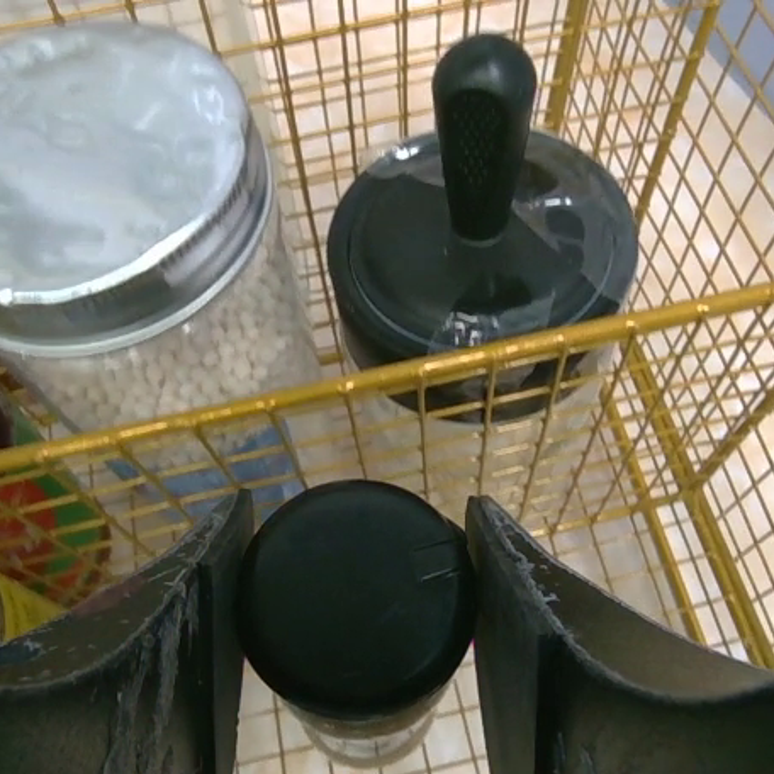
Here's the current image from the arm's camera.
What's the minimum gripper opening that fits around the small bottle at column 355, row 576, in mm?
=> 38 mm
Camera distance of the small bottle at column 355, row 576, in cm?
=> I'd estimate 12.1 cm.
